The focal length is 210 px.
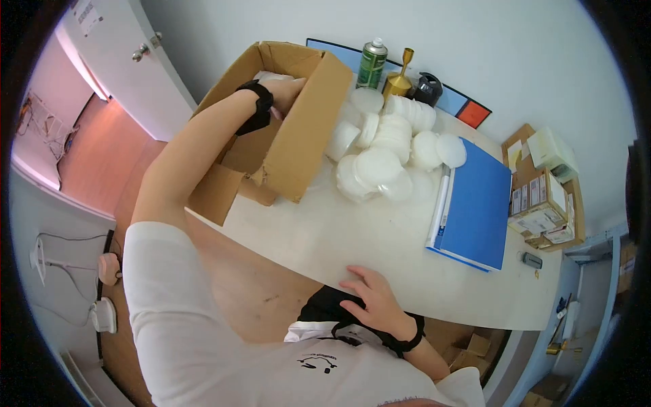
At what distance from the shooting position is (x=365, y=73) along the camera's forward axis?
486mm

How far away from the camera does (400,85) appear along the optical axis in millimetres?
457

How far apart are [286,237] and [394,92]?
0.445 meters

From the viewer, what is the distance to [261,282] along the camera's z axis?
1.068 m

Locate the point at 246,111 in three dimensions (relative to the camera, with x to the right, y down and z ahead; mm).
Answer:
(-112, -117, 263)

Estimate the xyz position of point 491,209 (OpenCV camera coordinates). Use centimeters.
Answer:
(42.6, 4.0, 40.7)

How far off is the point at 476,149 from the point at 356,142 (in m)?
0.342

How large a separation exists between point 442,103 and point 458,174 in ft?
0.899

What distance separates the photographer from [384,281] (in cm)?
37.5

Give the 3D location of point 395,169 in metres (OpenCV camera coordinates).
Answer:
(0.143, -0.050, 0.412)

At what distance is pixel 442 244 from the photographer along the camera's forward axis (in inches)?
15.61

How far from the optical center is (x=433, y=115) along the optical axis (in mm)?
450

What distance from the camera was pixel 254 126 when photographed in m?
0.342

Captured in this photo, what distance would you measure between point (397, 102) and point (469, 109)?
35.4 cm

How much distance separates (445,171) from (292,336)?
630 mm

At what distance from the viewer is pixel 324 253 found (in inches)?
16.79

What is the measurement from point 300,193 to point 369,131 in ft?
0.683

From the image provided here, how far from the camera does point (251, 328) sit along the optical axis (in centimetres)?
100.5
